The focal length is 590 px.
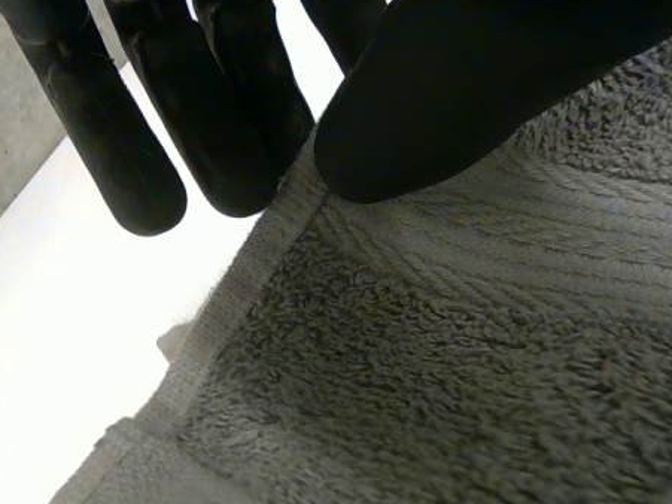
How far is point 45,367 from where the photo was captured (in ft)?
1.263

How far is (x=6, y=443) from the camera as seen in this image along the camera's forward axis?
36.6 centimetres

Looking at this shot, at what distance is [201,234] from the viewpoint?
1.234 ft

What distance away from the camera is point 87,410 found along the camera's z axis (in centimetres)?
34.5

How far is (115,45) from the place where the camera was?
1.887 ft

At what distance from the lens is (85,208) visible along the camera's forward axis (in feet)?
1.538

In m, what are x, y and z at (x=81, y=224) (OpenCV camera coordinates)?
(-0.205, -0.022, 0.460)

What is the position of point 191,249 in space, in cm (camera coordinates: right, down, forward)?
(-9.3, -0.2, 37.4)

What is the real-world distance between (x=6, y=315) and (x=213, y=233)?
0.657ft

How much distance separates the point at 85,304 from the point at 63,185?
0.162 m

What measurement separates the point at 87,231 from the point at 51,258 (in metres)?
0.038

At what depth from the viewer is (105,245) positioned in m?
0.426

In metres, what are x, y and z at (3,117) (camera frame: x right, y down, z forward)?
(-0.311, -0.126, 0.524)

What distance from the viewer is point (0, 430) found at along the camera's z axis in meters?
0.375

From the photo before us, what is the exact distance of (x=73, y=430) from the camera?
342 millimetres
